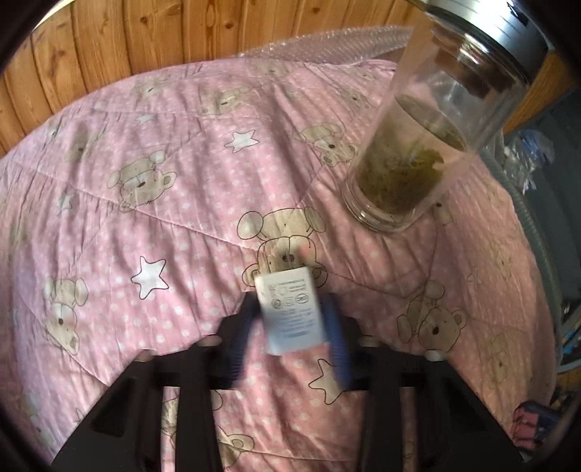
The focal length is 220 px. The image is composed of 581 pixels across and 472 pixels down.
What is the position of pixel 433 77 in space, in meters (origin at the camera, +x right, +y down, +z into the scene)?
(0.077, -0.086, 0.075)

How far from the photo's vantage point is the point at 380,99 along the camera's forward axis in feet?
0.90

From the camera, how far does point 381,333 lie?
0.12m

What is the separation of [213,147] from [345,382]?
186 millimetres

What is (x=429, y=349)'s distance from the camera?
123 millimetres

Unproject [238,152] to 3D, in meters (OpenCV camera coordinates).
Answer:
(-0.041, -0.073, 0.172)

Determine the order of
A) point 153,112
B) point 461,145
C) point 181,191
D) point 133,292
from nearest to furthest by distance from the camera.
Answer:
point 461,145
point 133,292
point 181,191
point 153,112

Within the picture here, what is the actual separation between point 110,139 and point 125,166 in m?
0.06

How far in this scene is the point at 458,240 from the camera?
173mm

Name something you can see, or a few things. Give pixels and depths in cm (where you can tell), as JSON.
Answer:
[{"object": "white charger", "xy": [289, 314], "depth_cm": 10.7}, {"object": "pink quilt", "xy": [189, 203], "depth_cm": 14.5}, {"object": "grey ribbed hose", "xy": [537, 232]}]

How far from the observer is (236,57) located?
0.896ft

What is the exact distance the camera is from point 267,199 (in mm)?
156

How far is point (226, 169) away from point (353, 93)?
0.24 metres

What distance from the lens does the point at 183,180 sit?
0.15 m

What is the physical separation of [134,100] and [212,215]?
0.23 metres

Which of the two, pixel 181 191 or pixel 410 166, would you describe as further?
pixel 181 191

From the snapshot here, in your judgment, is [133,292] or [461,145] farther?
[133,292]

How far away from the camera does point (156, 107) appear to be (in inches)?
7.58
